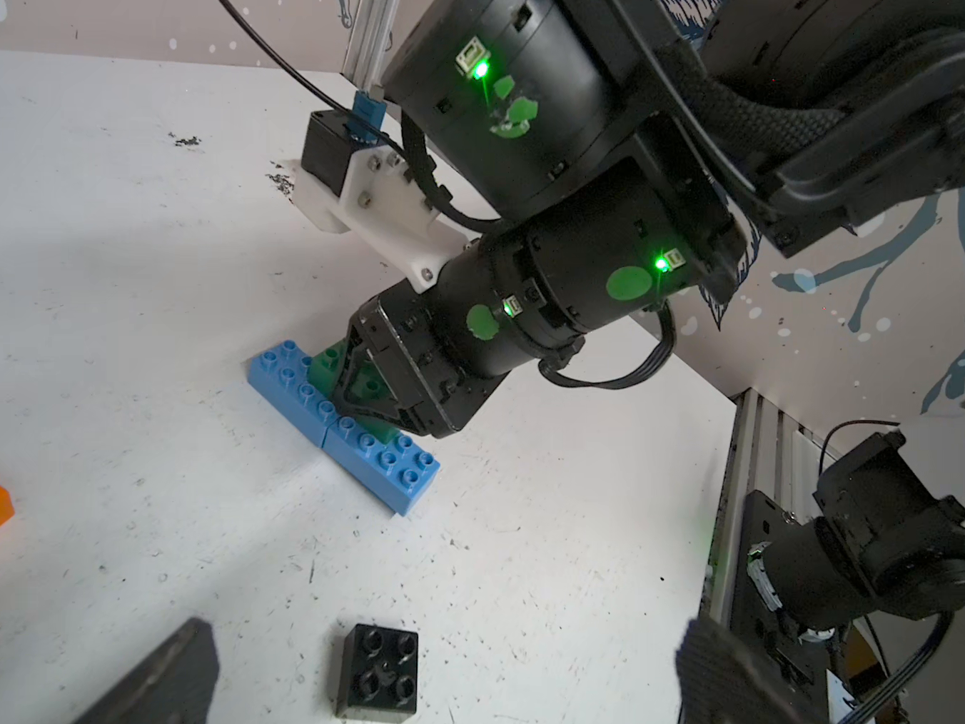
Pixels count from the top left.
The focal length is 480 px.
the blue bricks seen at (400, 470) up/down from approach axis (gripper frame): down: 94mm
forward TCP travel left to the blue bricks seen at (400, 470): 169mm
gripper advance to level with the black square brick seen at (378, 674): 68mm
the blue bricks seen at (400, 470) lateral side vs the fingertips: left
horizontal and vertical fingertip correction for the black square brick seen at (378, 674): left: 29mm, then down: 120mm
